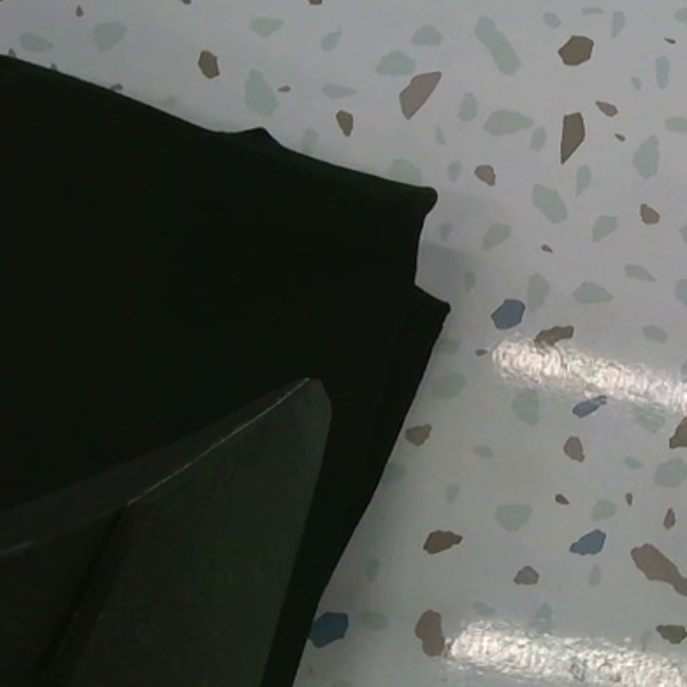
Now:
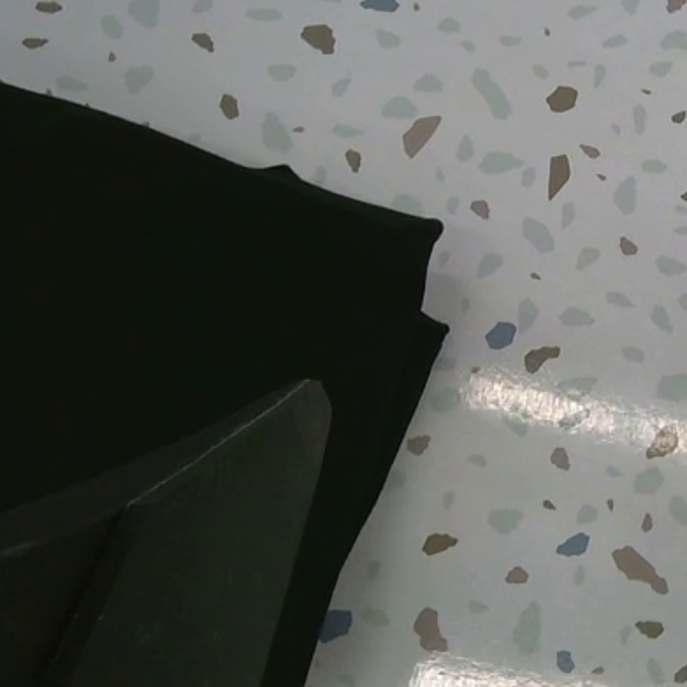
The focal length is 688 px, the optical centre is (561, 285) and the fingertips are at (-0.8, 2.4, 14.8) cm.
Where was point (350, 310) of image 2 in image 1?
[335, 290]
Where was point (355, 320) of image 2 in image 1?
[341, 302]
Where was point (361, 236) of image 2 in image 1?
[345, 207]
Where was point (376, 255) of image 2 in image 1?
[365, 229]
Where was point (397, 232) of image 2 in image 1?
[387, 203]
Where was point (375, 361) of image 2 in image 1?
[363, 347]
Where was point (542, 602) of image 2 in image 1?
[554, 605]
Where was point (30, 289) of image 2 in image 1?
out of view
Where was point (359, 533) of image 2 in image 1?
[354, 530]
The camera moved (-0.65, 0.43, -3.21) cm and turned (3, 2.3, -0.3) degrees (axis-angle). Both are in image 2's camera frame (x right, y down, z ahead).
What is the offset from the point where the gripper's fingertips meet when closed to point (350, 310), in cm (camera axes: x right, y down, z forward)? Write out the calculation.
Match in image 1: (335, 290)
Lens distortion: small
With the camera's turn undone = (335, 290) rotated by (-3, -2.3, 0.3) degrees = (303, 325)
Shift in x = 303 - 350 = -47 px
Pixels from centre = 303 - 561 = -258 px
Depth = (focal length * move right - pixels from centre * move ahead) / shift = (688 * (-0.65) - (-258) * (-3.21)) / (-47) = (-447.2 - 828.18) / (-47) = -1275.38 / (-47) = 27.1 cm
Right of the camera = (x - centre x) * depth / focal length = (350 - 561) * 27.1 / 688 = -8.3 cm
Down from the camera = (y - centre y) * depth / focal length = (310 - 285) * 27.1 / 688 = 1.0 cm
From the fingertips = (right, down, depth) - fingertips = (-8.3, 1.0, 27.1) - (-0.8, 2.4, 14.8) = (-7.5, -1.4, 12.3) cm
Is that point where the fingertips would close? no
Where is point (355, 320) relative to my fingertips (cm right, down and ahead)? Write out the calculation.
Match in image 1: (341, 302)
Lens distortion: small
With the camera's turn undone = (341, 302) rotated by (-3, -2.3, 0.3) degrees = (309, 337)
Shift in x = 309 - 355 = -46 px
Pixels from centre = 309 - 561 = -252 px
Depth = (focal length * move right - pixels from centre * move ahead) / shift = (688 * (-0.65) - (-252) * (-3.21)) / (-46) = (-447.2 - 808.92) / (-46) = -1256.12 / (-46) = 27.3 cm
Right of the camera = (x - centre x) * depth / focal length = (355 - 561) * 27.3 / 688 = -8.2 cm
Down from the camera = (y - centre y) * depth / focal length = (320 - 285) * 27.3 / 688 = 1.4 cm
From the fingertips = (right, down, depth) - fingertips = (-8.2, 1.4, 27.3) - (-0.8, 2.4, 14.8) = (-7.4, -1.0, 12.5) cm
Is that point where the fingertips would close? no
